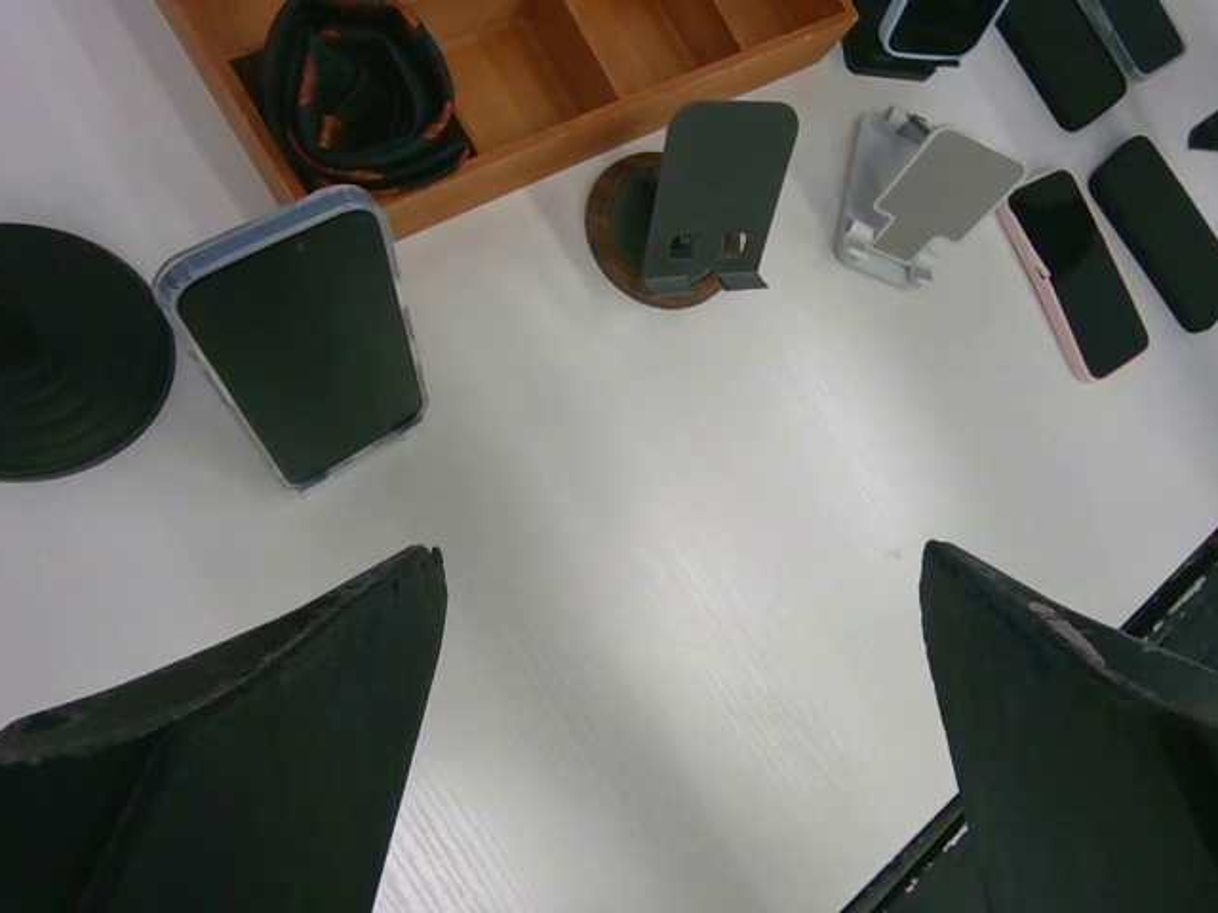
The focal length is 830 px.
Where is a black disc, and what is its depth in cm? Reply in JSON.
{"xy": [18, 423], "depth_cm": 34.2}
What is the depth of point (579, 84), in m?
0.46
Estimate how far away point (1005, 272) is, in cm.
56.9
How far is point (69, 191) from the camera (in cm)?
37.2
